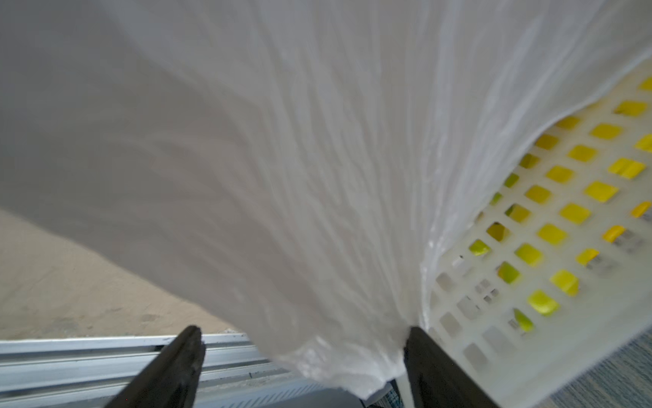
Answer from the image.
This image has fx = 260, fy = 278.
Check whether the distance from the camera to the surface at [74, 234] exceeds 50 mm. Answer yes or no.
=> Yes.
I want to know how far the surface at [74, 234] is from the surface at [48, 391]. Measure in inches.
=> 4.1
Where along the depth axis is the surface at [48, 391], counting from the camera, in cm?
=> 12.7
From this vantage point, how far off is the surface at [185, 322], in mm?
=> 147
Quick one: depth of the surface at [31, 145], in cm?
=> 6.9
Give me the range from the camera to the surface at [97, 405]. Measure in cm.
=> 15.1
